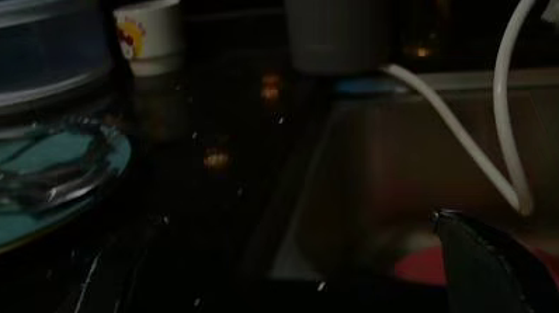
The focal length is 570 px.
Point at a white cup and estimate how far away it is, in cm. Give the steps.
Pixel: (149, 27)
Edge pixels: (120, 43), (183, 33)
Size in the image = sqrt((183 - 120)^2 + (43 - 33)^2) = 64 px
True size: about 7.9 cm
Distance = focal length * true size / size in the image = 570 * 7.9 / 64 = 70.4 cm
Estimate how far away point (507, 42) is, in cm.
45.4
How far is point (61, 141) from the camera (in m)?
0.463
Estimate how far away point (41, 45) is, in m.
0.652
